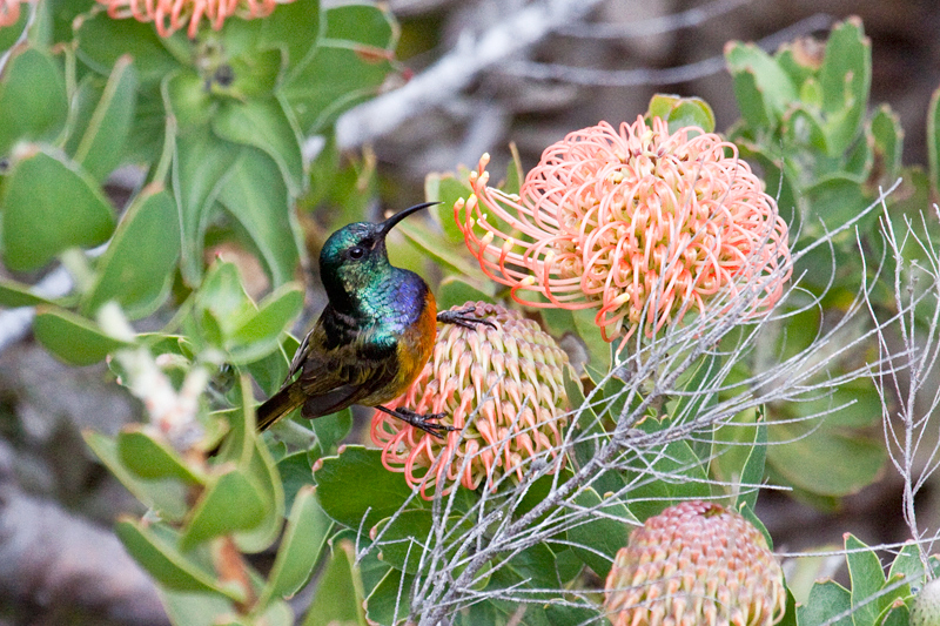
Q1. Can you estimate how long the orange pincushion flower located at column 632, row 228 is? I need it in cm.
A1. 8.4

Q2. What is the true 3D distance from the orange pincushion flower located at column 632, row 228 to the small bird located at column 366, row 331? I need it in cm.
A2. 11.6

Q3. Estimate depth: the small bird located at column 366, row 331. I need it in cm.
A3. 42.1

